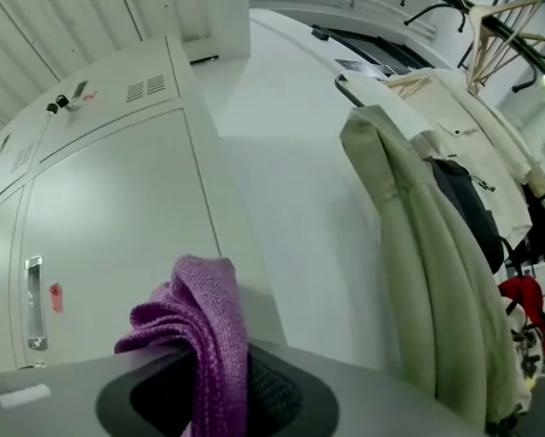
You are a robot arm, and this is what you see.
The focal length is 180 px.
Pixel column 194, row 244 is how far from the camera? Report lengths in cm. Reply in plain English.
Maybe 14.0 cm.
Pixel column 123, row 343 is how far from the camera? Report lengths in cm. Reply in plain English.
Maybe 6.7 cm.
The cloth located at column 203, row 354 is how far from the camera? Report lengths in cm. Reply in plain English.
Maybe 6.9 cm.
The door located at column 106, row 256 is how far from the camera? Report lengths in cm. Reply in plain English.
Maybe 12.0 cm.
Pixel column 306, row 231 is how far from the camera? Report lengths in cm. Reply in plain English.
Maybe 65.6 cm.
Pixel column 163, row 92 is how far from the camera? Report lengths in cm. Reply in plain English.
Maybe 22.4 cm.
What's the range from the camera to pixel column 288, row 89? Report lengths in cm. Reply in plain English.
102.8 cm or so.
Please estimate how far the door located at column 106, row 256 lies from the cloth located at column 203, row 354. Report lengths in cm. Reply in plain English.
The distance is about 13.4 cm.
